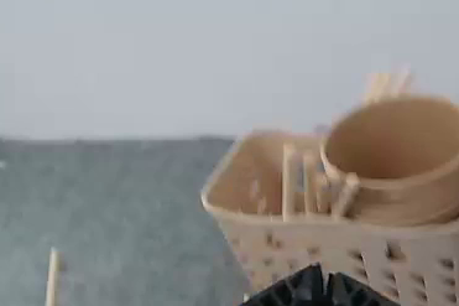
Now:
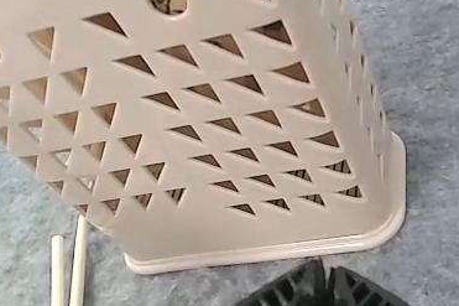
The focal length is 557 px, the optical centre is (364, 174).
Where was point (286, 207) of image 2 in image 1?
out of view
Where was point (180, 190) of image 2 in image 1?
out of view
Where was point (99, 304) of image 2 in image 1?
out of view
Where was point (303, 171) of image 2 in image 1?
out of view
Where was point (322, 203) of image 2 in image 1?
out of view
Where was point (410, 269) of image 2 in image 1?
out of view
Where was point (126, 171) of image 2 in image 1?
out of view
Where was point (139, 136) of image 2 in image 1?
hidden
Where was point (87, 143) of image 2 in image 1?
hidden
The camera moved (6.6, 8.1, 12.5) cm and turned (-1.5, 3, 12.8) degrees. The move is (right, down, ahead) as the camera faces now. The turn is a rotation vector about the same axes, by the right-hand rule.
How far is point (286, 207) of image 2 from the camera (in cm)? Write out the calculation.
Same point in image 1: out of view, so can't triangulate
Depth by eye ≈ 23.3 cm
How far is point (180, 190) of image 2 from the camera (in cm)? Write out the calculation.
Same point in image 1: out of view, so can't triangulate
Depth by eye ≈ 23.1 cm
